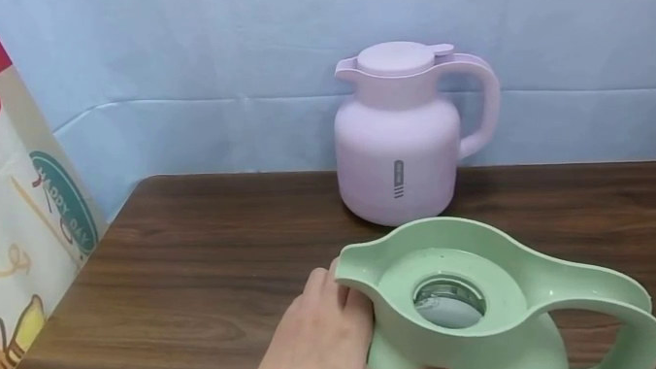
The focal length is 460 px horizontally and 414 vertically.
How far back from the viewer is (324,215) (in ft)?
2.283

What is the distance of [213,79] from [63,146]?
266 mm

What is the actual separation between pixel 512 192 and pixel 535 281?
0.400 metres

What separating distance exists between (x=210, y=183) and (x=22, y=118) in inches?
11.95

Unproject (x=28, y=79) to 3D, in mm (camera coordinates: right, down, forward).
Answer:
(-415, -162, 607)

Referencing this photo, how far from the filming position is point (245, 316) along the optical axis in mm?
566

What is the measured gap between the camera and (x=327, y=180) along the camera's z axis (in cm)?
75.6

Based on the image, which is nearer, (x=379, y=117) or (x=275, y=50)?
(x=379, y=117)

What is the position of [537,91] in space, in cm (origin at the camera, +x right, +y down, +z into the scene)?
(28.0, -14.1, 64.0)

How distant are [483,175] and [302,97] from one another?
1.004 ft

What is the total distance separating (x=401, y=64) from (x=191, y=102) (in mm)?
338

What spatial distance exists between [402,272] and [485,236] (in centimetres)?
6.1

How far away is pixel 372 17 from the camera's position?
580 millimetres

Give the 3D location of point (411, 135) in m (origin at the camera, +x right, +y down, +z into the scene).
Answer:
(0.097, -0.064, 0.544)

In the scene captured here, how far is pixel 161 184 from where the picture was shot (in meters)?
0.787

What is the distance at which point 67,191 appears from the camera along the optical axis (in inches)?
30.66

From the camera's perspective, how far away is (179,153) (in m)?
0.778

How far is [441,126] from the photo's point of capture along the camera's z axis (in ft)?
1.836

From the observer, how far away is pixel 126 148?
0.749 metres
